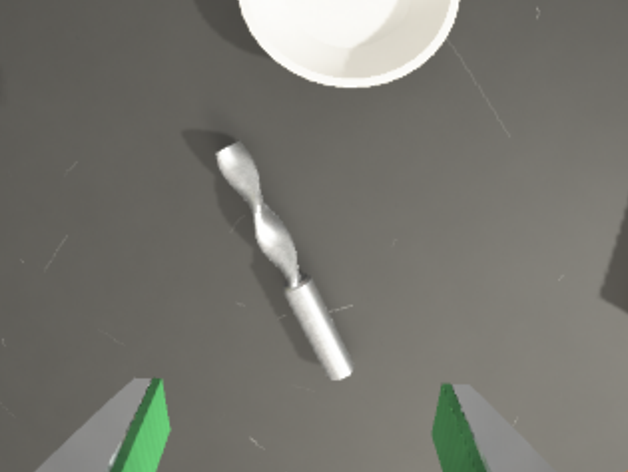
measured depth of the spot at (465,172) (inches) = 7.4
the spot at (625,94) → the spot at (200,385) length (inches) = 9.2
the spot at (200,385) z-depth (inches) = 8.7
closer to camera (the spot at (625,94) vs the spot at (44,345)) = spot at (625,94)
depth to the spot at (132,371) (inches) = 8.6
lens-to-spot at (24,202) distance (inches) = 7.6
